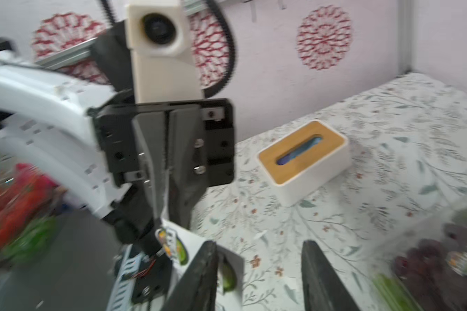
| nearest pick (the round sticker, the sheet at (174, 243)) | the sheet |
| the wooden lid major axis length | 167 mm |
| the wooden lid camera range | 485 mm |
